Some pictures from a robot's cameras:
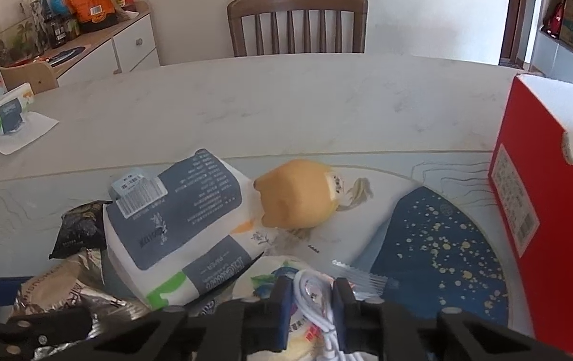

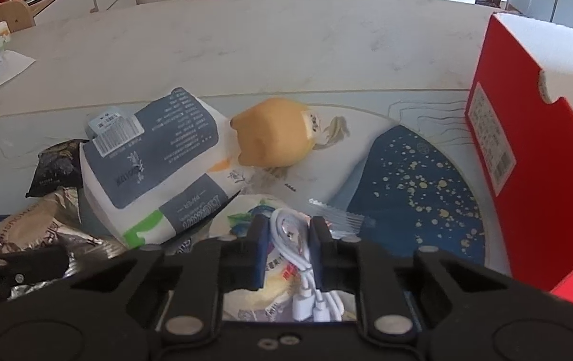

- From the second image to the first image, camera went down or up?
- up
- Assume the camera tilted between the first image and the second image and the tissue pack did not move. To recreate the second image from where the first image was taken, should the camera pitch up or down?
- down
